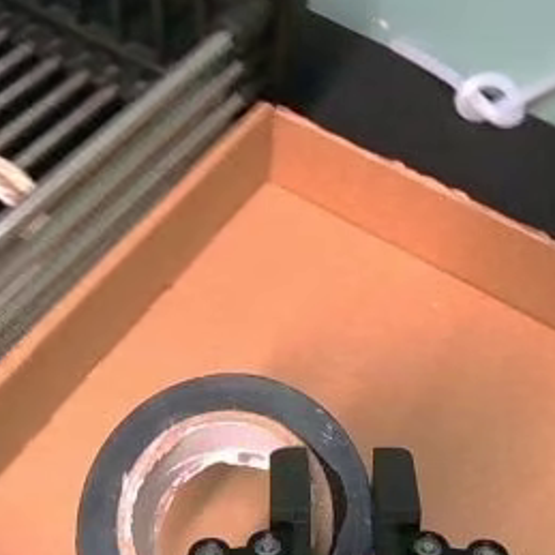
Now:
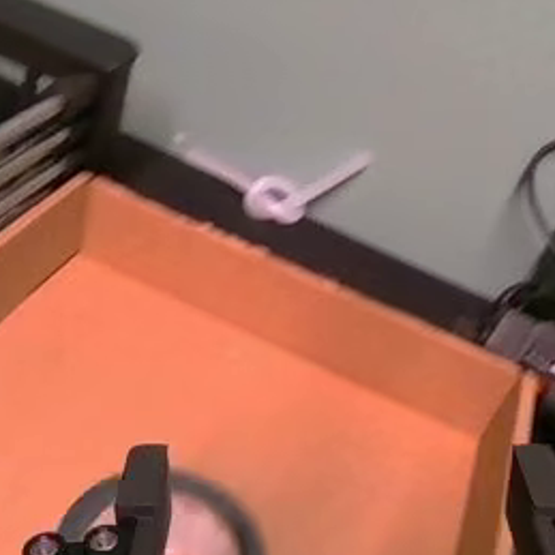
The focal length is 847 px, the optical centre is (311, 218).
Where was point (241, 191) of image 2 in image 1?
[452, 87]
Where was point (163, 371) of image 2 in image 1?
[354, 327]
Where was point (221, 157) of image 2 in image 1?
[429, 48]
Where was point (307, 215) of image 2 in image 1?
[530, 115]
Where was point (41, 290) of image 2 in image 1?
[229, 229]
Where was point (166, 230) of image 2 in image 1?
[356, 165]
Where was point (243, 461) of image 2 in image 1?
[436, 440]
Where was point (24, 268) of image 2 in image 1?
[206, 216]
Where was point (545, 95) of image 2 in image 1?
out of view
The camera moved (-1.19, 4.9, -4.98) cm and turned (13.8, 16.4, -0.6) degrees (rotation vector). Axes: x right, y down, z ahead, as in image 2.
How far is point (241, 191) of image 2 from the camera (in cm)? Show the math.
In image 1: (452, 87)
Lens distortion: small
With the camera's turn undone = (452, 87) rotated by (-13.8, -16.4, 0.6) degrees = (207, 294)
Disparity in y = 294 - 191 = 103 px
Pixels from centre = 294 - 218 = 76 px
Depth = (focal length × move down - pixels from centre × move ahead) / disparity = (847 × 4.9 - 76 × (-4.98)) / 103 = (4150.3 - (-378.48)) / 103 = 4528.78 / 103 = 44.0 cm
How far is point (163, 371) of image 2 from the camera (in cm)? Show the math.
In image 1: (354, 327)
Lens distortion: small
With the camera's turn undone = (354, 327) rotated by (-13.8, -16.4, 0.6) degrees = (99, 552)
Disparity in y = 552 - 371 = 181 px
Pixels from centre = 552 - 218 = 334 px
Depth = (focal length × move down - pixels from centre × move ahead) / disparity = (847 × 4.9 - 334 × (-4.98)) / 181 = (4150.3 - (-1663.32)) / 181 = 5813.62 / 181 = 32.1 cm
